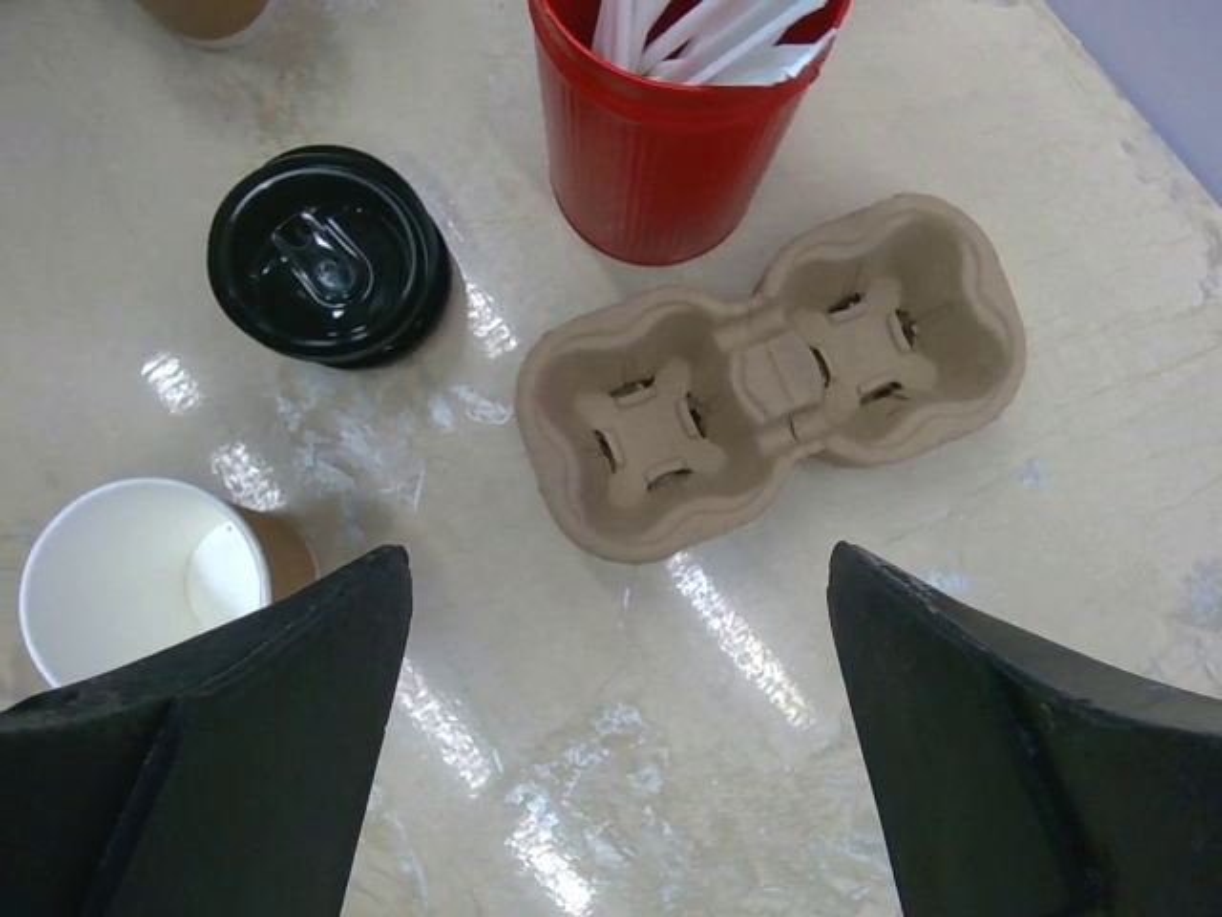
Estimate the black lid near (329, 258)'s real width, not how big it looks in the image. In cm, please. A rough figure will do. 9 cm
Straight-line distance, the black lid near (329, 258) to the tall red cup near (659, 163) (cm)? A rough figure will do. 15 cm
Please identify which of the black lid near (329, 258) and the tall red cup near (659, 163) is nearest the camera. The tall red cup
